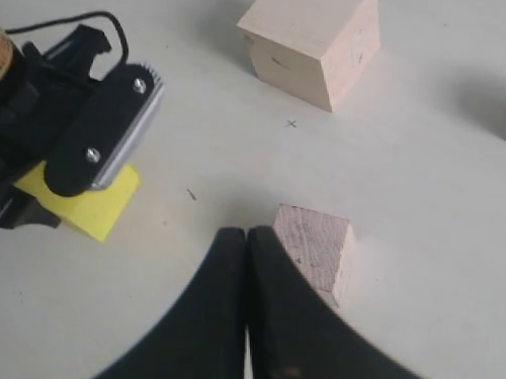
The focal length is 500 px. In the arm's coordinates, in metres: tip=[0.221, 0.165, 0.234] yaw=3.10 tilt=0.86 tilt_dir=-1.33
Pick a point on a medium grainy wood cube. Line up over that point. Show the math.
Medium grainy wood cube: at (310, 29)
Spot straight below the gripper: (351, 338)
Gap right in the picture ≈ -0.006 m
Gap up in the picture ≈ 0.209 m
Picture right, in the arm's axes = (cos(yaw), sin(yaw)) = (cos(3.10), sin(3.10)) = (-0.999, 0.042)
Picture up, in the arm's axes = (-sin(yaw), cos(yaw)) = (-0.042, -0.999)
Move = gap right * picture right + gap up * picture up = -0.006 * (-0.999, 0.042) + 0.209 * (-0.042, -0.999) = (-0.003, -0.209) m
Goal = tip + move = (0.221, 0.165) + (-0.003, -0.209) = (0.218, -0.044) m
Distance to move = sqrt((-0.003)^2 + (-0.209)^2) = 0.209 m
Lined up already (within 0.02 m)? 0.209 >= 0.02, so no
